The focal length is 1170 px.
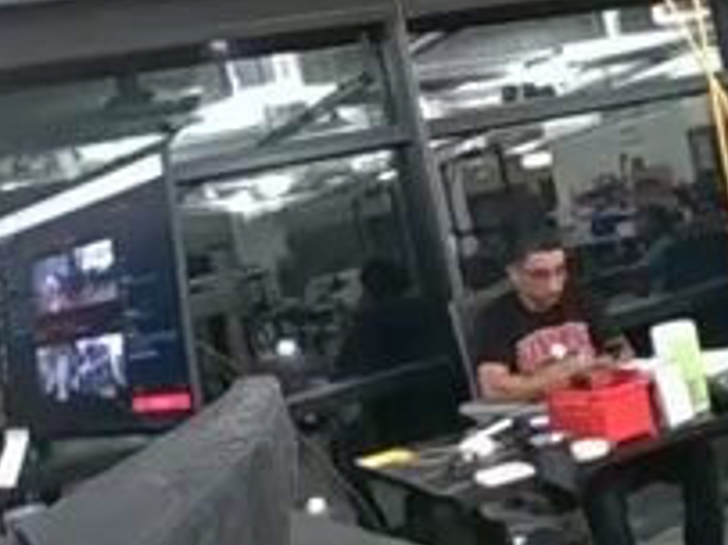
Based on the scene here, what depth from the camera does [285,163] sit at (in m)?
3.891

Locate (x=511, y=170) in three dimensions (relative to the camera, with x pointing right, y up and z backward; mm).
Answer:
(534, 366, -4111)

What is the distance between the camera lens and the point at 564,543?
3.668 m

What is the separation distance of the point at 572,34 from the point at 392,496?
1975mm

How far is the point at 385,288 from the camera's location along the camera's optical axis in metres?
3.958

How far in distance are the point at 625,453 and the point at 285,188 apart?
170.7 centimetres

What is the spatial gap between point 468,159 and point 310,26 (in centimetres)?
71.3

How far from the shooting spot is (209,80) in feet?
12.566

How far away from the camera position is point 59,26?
11.885 ft

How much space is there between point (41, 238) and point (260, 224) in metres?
2.289

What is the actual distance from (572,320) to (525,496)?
3.640 ft

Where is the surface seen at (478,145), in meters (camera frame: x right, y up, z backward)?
(0.415, 0.452, -4.080)

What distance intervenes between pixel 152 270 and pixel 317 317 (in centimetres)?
254.9

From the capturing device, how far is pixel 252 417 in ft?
0.327

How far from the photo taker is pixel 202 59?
12.521 feet

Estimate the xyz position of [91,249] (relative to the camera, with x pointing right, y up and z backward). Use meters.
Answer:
(-0.324, 0.030, -1.457)

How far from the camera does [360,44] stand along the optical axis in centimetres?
397.7

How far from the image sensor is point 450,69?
405.9cm
